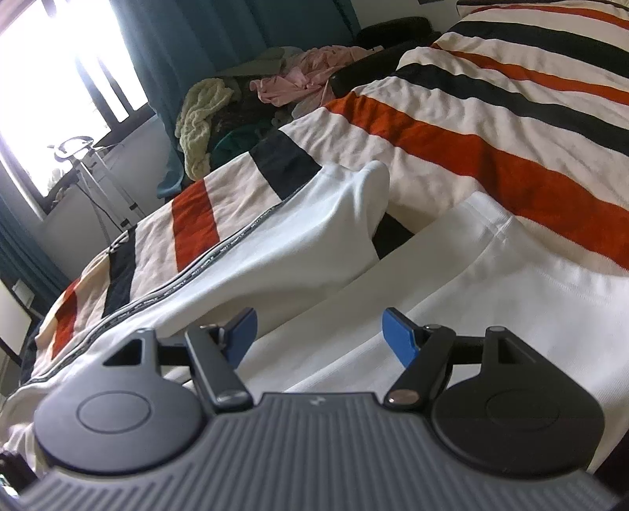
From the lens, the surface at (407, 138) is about 0.44m away.
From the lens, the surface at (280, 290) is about 0.27m away.
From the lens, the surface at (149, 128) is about 1.37m away.
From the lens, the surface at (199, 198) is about 0.56m away.
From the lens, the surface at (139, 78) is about 1.15m away.
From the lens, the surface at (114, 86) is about 1.25m away.
